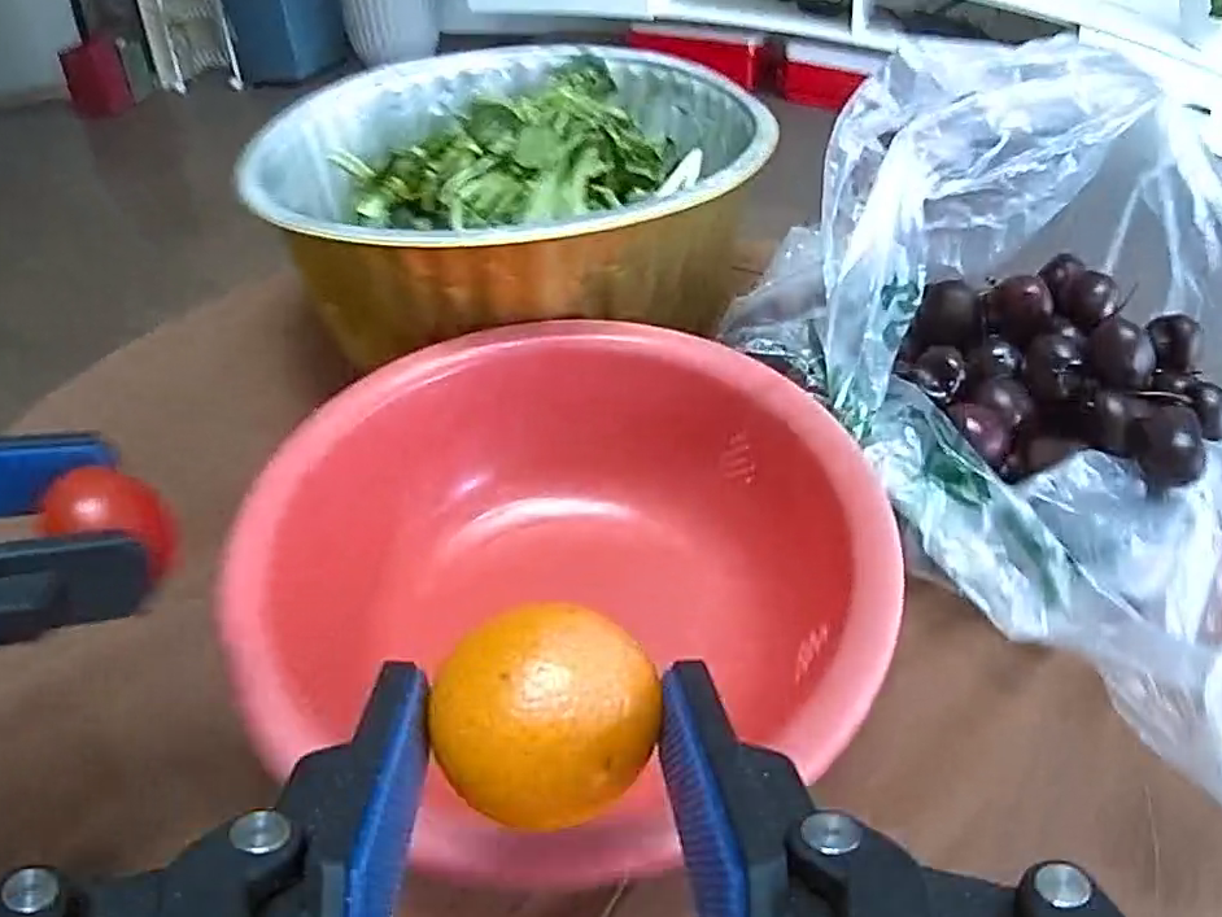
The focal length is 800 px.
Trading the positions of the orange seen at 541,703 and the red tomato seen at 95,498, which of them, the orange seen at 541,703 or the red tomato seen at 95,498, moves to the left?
the orange
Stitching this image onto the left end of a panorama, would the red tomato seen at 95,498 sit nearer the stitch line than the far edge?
no
